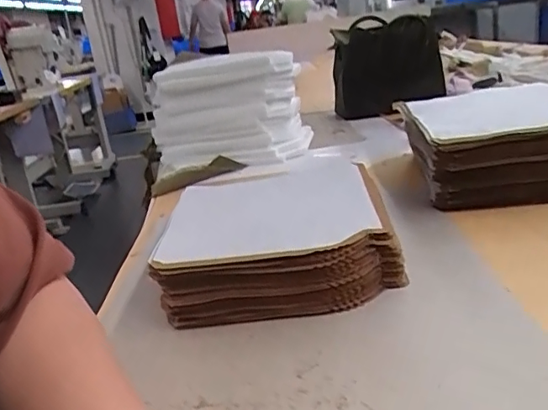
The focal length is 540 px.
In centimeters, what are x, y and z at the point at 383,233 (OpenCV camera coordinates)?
(9.9, 2.5, 48.5)

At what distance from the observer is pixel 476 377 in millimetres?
362

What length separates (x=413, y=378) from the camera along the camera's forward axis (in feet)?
1.23

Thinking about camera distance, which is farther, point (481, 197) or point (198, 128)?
point (198, 128)

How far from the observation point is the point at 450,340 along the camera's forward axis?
1.342ft

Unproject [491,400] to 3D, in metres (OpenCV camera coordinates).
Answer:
(0.138, 0.124, 0.341)

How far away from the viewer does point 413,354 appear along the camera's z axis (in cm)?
40.2

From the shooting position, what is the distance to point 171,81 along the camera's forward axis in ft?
2.94

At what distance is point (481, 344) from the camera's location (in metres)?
0.40

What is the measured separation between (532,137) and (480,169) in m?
0.07

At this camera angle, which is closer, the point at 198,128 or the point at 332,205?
the point at 332,205

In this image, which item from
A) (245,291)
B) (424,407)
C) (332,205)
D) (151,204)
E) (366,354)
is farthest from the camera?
(151,204)

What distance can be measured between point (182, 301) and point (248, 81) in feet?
1.64

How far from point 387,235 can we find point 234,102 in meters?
0.47

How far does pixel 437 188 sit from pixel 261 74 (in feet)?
1.17

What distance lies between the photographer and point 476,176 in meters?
0.62

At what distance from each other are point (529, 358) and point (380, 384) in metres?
0.10

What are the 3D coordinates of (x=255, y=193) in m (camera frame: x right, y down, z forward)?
(-0.023, -0.014, 0.665)

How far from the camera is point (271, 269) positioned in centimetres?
46.3

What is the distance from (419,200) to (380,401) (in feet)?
1.24

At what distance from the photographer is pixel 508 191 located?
63.9 centimetres

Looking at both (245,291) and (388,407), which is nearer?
(388,407)

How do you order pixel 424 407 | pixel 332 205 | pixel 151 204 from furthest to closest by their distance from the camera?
1. pixel 151 204
2. pixel 332 205
3. pixel 424 407
